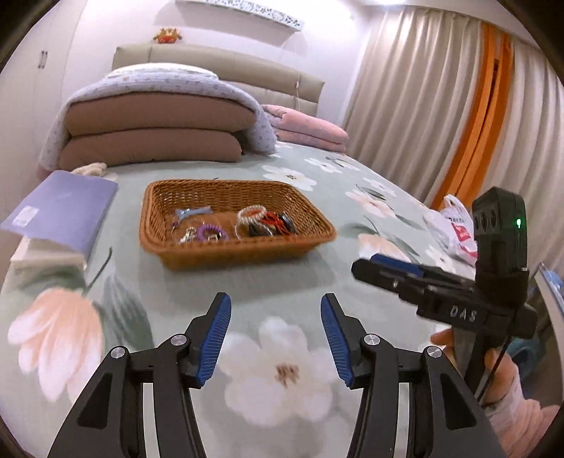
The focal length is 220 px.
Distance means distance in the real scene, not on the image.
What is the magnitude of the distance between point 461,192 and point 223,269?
185.2cm

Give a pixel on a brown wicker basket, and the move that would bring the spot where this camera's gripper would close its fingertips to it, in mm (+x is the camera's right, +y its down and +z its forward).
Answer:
[158, 242], offset (-135, -33, 92)

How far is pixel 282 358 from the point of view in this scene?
0.723 feet

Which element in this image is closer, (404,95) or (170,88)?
(170,88)

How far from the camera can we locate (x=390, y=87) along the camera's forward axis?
1539 millimetres

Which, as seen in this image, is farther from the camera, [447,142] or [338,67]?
[338,67]

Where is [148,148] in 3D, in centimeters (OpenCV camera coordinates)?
(-38.1, -27.3, 52.1)

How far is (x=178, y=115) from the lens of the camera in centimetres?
52.6

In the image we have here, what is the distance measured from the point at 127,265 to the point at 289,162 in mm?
793

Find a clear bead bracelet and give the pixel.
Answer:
[251, 213]

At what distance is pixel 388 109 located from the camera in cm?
166.0

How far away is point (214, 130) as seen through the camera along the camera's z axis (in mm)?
641

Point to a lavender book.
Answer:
(67, 208)

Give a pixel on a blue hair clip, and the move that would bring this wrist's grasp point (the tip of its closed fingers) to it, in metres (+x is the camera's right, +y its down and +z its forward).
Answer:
(192, 212), offset (-0.149, -0.085, 0.228)

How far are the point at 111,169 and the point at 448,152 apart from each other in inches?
83.36

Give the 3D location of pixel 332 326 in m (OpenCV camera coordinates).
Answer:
(0.026, 0.041, 0.097)

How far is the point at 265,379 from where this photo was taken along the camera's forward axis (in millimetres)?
195

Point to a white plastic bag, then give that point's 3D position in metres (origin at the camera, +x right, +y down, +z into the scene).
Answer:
[452, 229], at (0.707, -0.047, 0.670)

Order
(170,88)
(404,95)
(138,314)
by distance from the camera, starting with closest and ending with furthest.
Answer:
1. (138,314)
2. (170,88)
3. (404,95)

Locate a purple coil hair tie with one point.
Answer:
(210, 232)

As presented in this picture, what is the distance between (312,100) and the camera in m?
1.825

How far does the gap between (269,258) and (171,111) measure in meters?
0.537

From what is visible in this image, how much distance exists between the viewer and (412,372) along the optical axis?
0.206ft
